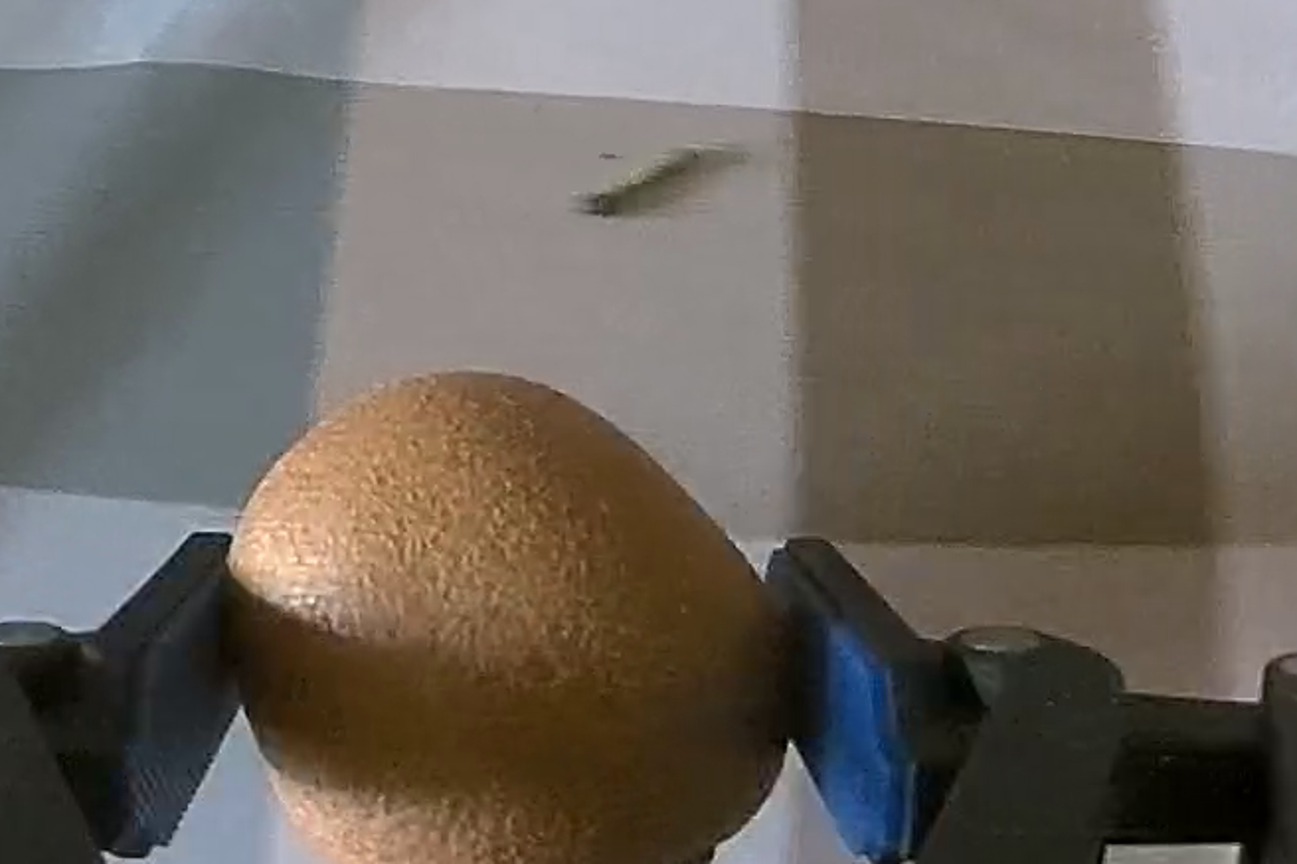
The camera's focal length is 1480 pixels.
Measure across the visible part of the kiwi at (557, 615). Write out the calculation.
Physical size: about 4.7 cm
Edges: (278, 790), (712, 519)
Apparent size = sqrt((712 - 278)^2 + (790 - 519)^2) = 512 px
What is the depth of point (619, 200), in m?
0.209
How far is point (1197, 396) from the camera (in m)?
0.199
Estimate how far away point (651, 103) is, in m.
0.215
